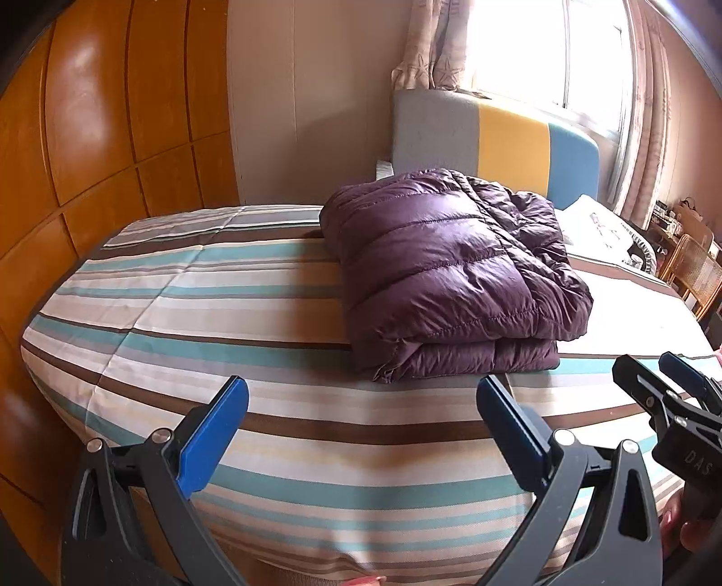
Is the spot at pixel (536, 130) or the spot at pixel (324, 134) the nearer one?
the spot at pixel (536, 130)
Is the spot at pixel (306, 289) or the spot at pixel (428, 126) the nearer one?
the spot at pixel (306, 289)
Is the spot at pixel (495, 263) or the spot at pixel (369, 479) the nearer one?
the spot at pixel (369, 479)
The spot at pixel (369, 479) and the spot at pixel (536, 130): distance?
1444 mm
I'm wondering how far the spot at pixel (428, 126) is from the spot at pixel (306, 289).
1027 mm
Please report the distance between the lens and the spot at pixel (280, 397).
231 mm
